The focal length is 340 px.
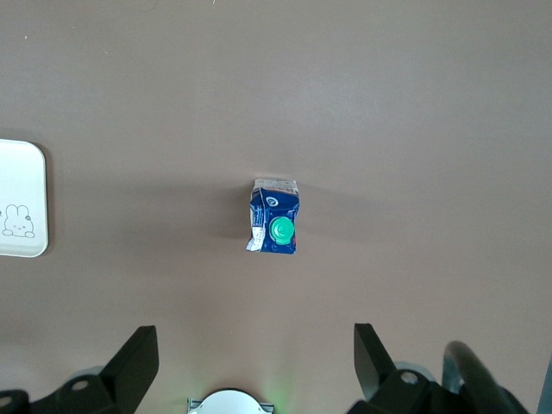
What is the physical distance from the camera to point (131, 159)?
0.608m

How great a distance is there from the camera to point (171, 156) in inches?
23.91

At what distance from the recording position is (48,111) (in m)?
0.589

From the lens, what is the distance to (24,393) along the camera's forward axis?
0.324 ft

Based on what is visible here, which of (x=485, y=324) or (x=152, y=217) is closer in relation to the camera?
(x=152, y=217)

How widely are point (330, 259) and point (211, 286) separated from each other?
0.789 feet

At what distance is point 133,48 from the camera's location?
1.868 ft

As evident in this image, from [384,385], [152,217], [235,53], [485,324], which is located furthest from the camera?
[485,324]

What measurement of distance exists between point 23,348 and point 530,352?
3.476ft

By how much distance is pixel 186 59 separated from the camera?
57.4 cm

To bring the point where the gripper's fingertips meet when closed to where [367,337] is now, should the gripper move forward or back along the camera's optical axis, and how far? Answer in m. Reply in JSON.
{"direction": "back", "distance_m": 0.030}

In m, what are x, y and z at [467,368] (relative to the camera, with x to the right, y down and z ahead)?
(0.072, 0.061, 0.125)

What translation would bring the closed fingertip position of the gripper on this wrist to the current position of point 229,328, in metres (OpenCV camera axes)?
(-0.088, 0.185, 0.515)

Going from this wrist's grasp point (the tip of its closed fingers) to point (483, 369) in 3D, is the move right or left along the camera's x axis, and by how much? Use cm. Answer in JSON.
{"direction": "right", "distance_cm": 8.7}

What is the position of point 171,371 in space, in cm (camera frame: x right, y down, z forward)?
(-22.6, 34.4, 69.9)

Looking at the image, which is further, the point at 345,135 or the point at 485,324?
the point at 485,324

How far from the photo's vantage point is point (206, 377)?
70.3 centimetres

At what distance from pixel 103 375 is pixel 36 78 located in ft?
2.143

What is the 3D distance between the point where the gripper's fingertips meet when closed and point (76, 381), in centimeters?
8.0

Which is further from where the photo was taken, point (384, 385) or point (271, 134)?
point (271, 134)

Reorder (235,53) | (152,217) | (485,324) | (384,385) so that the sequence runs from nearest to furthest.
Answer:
(384,385) → (235,53) → (152,217) → (485,324)

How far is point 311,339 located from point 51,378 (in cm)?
55.9

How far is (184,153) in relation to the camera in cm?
60.6

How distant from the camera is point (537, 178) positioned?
24.42 inches

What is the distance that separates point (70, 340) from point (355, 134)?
705mm

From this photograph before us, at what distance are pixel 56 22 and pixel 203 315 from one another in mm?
587

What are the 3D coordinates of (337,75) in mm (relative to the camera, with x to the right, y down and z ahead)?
(104, -232, 581)
